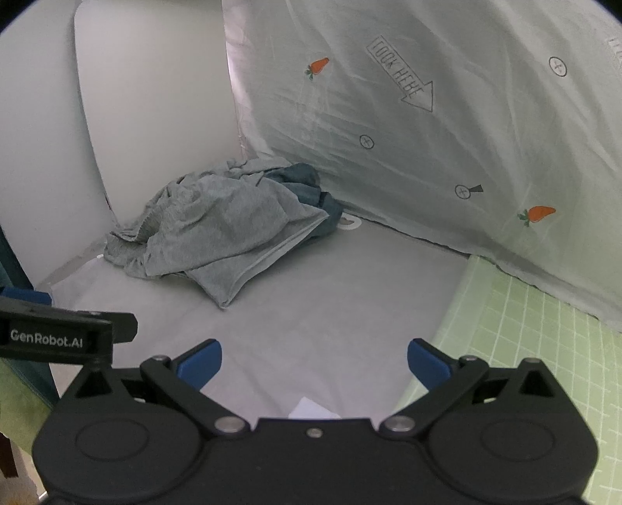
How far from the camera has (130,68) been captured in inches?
16.04

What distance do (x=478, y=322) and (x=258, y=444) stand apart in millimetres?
398

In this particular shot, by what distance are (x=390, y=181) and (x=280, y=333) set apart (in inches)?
13.07

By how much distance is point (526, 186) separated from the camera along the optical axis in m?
0.353

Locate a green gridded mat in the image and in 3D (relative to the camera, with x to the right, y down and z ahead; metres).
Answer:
(525,349), at (0.292, 0.119, 0.322)

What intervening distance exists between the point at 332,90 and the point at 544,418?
0.549 metres

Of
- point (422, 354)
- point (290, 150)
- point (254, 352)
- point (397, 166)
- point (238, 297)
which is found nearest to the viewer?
point (422, 354)

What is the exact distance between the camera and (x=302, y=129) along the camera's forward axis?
56.1cm

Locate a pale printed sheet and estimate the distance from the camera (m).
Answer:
(447,136), 0.383 m

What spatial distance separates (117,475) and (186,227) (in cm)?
43.5

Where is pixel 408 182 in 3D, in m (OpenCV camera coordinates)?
(0.160, -0.145, 0.480)

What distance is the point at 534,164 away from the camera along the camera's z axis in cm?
32.3

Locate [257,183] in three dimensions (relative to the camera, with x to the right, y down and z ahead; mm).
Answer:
(-105, -145, 491)

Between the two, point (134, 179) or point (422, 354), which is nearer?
point (422, 354)

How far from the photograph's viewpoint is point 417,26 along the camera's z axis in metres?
0.296

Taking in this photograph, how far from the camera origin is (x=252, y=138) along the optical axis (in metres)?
0.671

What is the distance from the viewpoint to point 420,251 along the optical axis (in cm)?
48.9

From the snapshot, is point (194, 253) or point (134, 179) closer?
point (194, 253)

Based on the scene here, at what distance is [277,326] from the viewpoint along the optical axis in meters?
0.358

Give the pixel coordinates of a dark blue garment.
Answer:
(307, 186)
